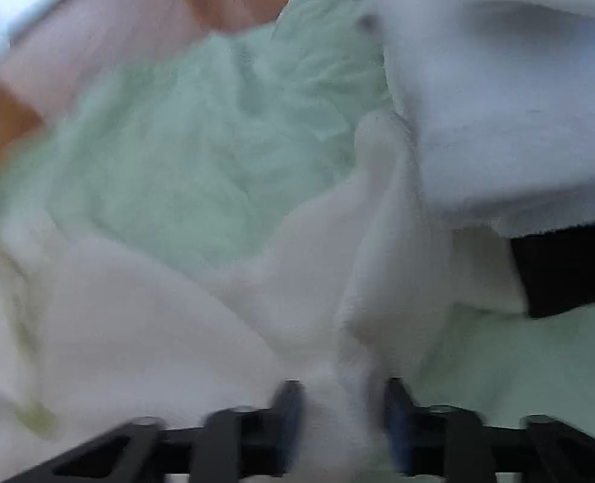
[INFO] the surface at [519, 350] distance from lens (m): 0.16
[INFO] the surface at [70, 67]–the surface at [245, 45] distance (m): 0.53
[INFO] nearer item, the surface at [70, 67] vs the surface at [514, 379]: surface at [514, 379]
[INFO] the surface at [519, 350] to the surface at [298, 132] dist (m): 0.18
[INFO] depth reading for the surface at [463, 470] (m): 0.06
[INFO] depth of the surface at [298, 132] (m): 0.27
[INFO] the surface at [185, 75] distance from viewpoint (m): 0.36
